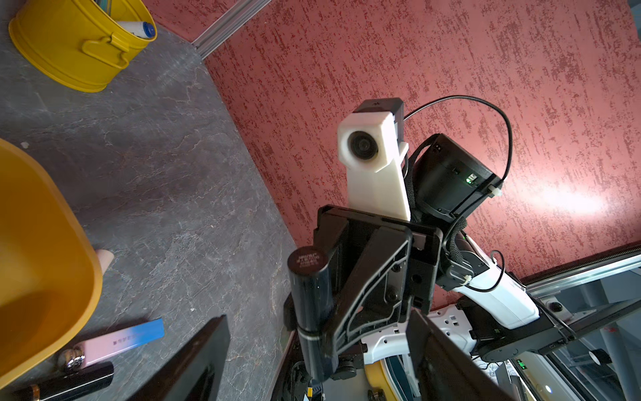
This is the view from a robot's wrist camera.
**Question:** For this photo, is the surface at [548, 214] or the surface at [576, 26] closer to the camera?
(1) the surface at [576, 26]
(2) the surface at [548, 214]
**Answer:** (1)

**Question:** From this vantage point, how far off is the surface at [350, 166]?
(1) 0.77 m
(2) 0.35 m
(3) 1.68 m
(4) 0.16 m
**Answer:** (4)

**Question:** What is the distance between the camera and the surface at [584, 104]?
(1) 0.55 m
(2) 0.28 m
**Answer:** (1)

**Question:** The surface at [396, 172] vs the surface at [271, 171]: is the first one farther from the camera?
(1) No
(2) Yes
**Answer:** (1)

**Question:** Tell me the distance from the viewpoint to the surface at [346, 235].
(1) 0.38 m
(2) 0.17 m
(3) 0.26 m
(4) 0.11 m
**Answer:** (2)

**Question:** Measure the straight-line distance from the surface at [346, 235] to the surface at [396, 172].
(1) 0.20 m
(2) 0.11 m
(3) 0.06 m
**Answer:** (3)

